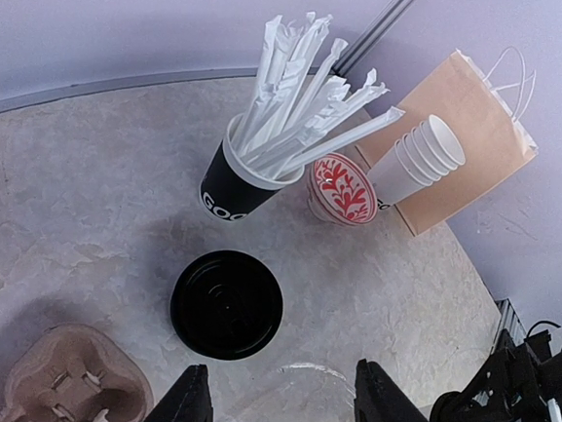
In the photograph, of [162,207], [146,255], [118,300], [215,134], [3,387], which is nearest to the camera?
[3,387]

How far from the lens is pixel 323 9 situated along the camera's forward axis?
57.6 cm

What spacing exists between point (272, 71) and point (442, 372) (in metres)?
0.504

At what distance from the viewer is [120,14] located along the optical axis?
342 mm

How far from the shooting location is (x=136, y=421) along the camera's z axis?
0.682 ft

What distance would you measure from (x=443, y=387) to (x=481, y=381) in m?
0.259

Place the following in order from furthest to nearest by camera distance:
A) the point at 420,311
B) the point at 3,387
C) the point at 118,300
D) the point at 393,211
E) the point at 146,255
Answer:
the point at 393,211 > the point at 420,311 > the point at 146,255 > the point at 118,300 > the point at 3,387

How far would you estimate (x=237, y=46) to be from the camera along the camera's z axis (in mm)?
542

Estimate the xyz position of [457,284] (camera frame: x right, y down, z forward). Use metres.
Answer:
(0.353, 0.147, 0.619)

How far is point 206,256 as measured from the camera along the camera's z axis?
0.903 feet

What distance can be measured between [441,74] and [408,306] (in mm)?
377

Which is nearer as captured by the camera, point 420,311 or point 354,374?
point 354,374

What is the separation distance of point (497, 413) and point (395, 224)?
0.414 metres

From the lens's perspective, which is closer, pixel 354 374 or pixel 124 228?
pixel 124 228

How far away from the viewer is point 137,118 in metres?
0.403

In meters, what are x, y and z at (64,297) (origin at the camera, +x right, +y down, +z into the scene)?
(-0.193, 0.078, 0.260)

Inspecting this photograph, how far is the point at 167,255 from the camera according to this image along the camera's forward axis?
33.8cm

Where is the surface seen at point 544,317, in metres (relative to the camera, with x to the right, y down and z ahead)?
(0.672, 0.271, 0.668)

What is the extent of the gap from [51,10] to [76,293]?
0.302 meters

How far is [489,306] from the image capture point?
2.164 feet

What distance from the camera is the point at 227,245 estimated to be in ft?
1.265

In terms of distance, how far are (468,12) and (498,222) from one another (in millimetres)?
491

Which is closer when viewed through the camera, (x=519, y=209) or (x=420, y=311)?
(x=420, y=311)
